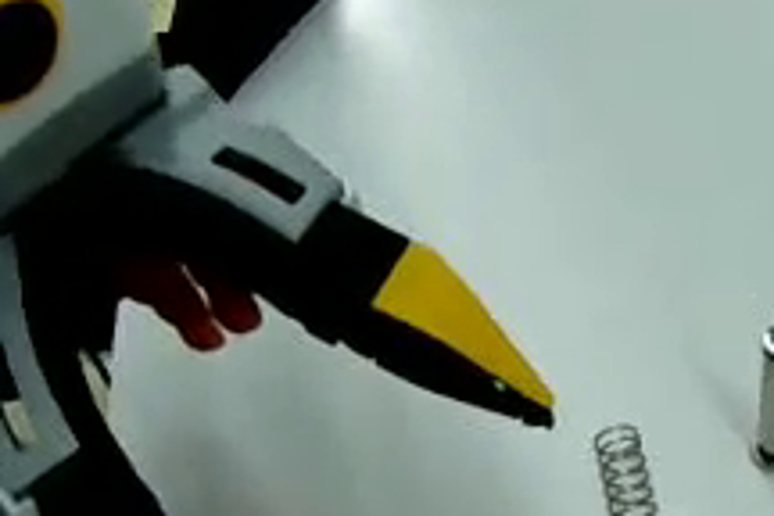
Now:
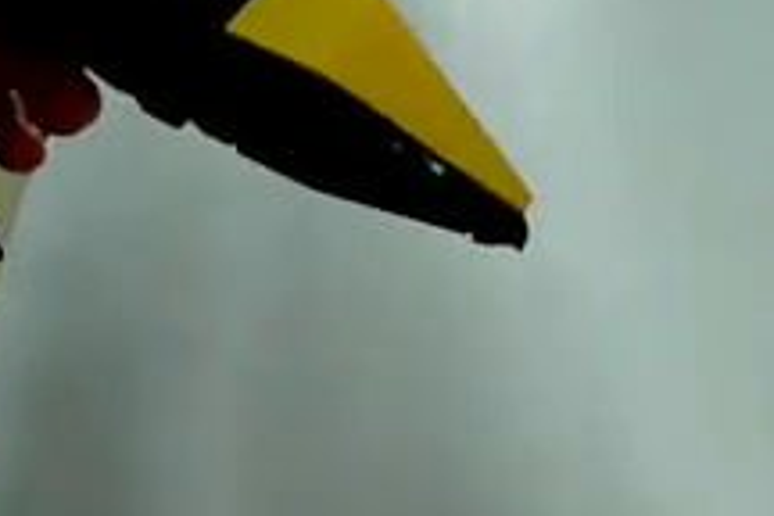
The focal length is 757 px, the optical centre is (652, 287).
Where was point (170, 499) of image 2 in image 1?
[299, 447]
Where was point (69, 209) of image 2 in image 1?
hidden
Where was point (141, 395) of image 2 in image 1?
[264, 396]
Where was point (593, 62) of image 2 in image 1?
[522, 151]
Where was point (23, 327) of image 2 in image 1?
[155, 380]
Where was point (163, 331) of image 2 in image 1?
[270, 357]
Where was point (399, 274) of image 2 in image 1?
hidden
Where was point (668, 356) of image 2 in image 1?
[595, 306]
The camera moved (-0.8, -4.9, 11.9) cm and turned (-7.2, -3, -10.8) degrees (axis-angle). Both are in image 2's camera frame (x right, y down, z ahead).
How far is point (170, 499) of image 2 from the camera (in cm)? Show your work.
Same point in image 1: (299, 447)
Lens distortion: too large to triangulate
Estimated depth ≈ 15.1 cm
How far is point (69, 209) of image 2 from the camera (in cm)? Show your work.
Same point in image 1: hidden, so can't triangulate
Estimated depth ≈ 21.2 cm
